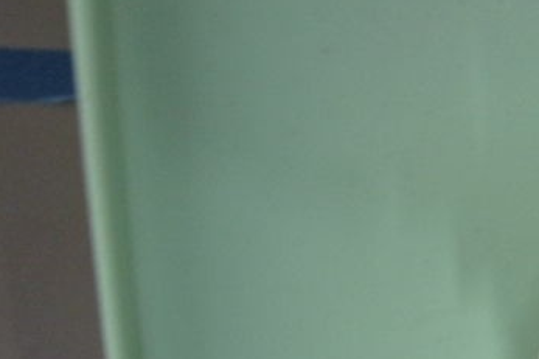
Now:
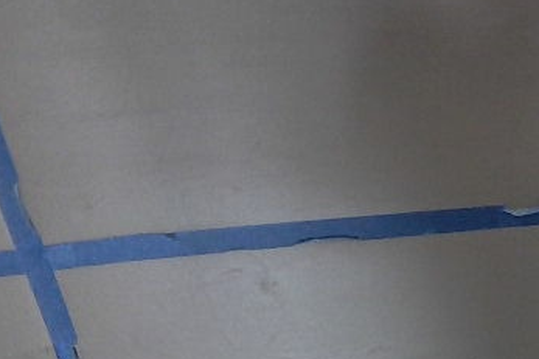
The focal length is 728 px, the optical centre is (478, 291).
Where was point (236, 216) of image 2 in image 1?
out of view
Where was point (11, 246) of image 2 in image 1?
out of view
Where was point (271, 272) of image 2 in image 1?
out of view
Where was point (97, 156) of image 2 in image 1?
out of view
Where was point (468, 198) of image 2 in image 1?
out of view
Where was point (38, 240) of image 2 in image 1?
out of view
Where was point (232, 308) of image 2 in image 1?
out of view
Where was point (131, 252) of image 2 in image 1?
out of view
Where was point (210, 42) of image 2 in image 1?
out of view
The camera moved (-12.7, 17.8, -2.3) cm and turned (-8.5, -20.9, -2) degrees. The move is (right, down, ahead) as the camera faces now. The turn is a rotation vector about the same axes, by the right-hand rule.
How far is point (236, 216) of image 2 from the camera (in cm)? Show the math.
Match in image 1: out of view, so can't triangulate
Depth by eye ≈ 26.9 cm
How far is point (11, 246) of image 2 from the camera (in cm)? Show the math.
Match in image 1: out of view, so can't triangulate
Depth by eye ≈ 26.4 cm
